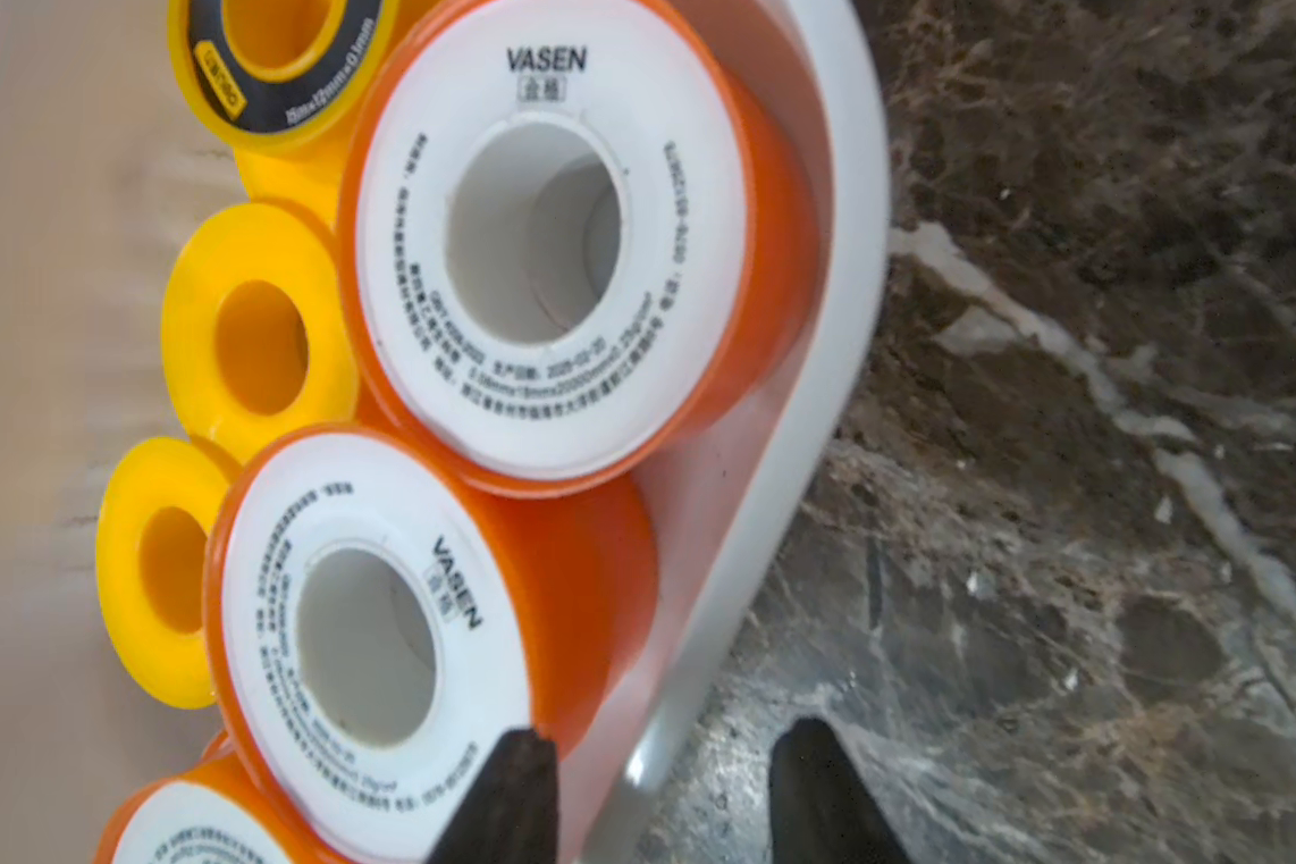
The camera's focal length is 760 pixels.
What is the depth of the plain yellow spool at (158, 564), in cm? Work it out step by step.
Physical size ≈ 5.5 cm
Endpoints: (149, 692), (168, 439)
Size in pixels = √((168 - 149)² + (692 - 439)²) = 254 px
Distance = focal length · physical size / size in pixels = 760 · 5.5 / 254 = 16.5 cm
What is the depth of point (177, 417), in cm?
18.8
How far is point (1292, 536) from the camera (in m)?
0.125
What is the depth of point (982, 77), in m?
0.139
